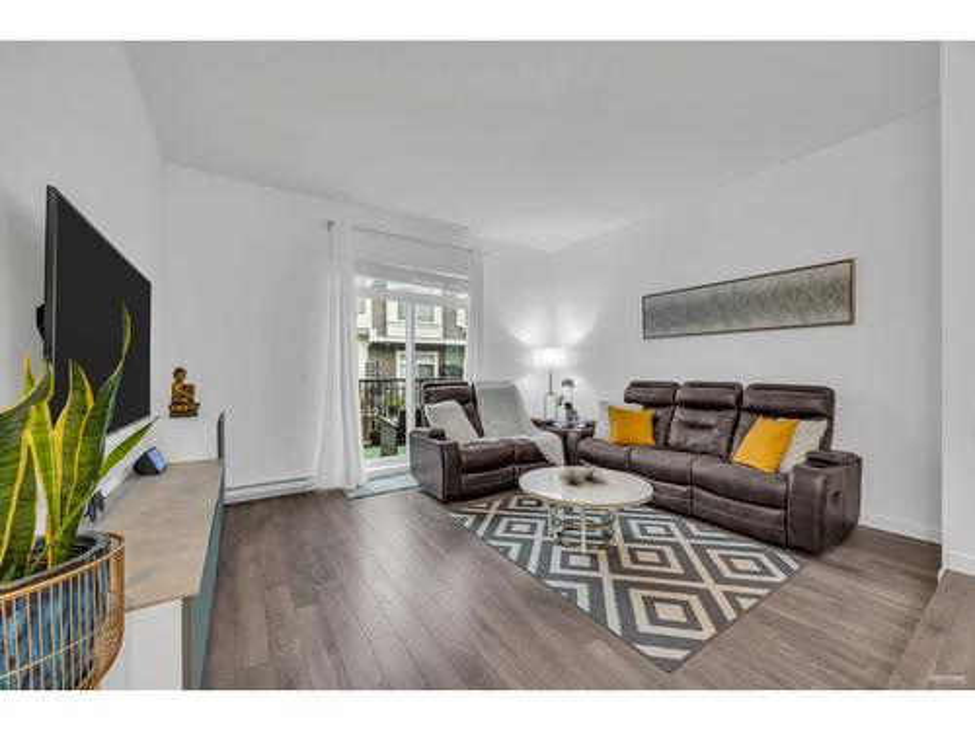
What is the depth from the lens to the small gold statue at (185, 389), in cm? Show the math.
Edges: (183, 366), (183, 417)
True size across the view ≈ 35.2 cm
Size in the image = 417 - 366 = 51 px
Focal length ≈ 410 px
Distance from the camera = focal length × true size / size in the image = 410 × 35.2 / 51 = 283.0 cm
